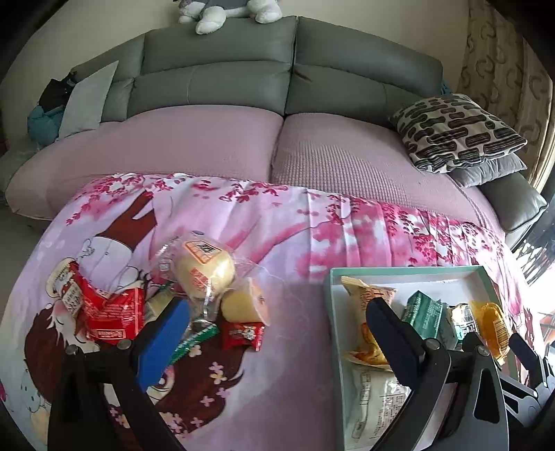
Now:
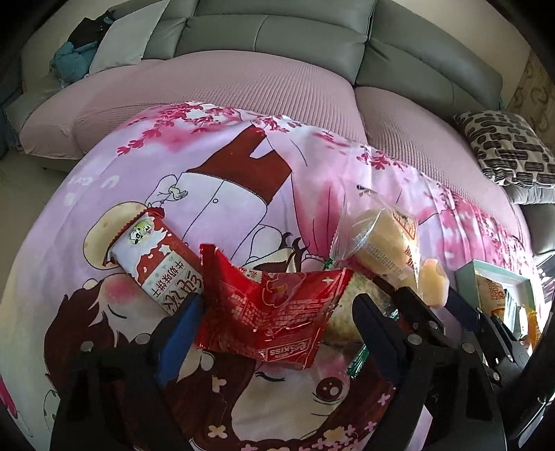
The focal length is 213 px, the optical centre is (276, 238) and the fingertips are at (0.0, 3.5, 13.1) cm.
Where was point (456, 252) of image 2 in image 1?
[331, 263]
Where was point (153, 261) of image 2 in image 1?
[66, 288]
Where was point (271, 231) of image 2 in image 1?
[132, 270]
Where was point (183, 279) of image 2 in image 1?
[77, 296]
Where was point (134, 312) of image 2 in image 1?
[66, 320]
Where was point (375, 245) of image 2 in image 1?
[176, 271]
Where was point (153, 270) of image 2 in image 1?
[66, 292]
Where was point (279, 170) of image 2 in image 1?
[147, 225]
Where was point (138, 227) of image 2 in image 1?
[64, 271]
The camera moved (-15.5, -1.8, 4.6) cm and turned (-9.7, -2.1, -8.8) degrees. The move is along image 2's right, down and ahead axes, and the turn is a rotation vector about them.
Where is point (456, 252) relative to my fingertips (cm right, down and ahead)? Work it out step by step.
Match in image 1: (331, 263)
Lens distortion: too large to triangulate
Estimated depth ≈ 19.6 cm
Right of the camera ≈ 22.5 cm
Down from the camera ≈ 1.7 cm
Offset = (right, down, depth) - fingertips = (22.5, 1.7, 19.6) - (0.0, 3.5, 13.1) = (22.5, -1.8, 6.5) cm
Would the fingertips close on that exact spot? no
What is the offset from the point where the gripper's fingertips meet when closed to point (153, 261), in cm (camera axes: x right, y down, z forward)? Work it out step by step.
Match in image 1: (66, 288)
Lens distortion: too large to triangulate
Estimated depth ≈ 11.3 cm
Right of the camera ≈ -7.5 cm
Down from the camera ≈ 1.4 cm
Offset = (right, down, depth) - fingertips = (-7.5, 1.4, 11.3) - (0.0, 3.5, 13.1) = (-7.5, -2.1, -1.8) cm
Would the fingertips close on that exact spot? no
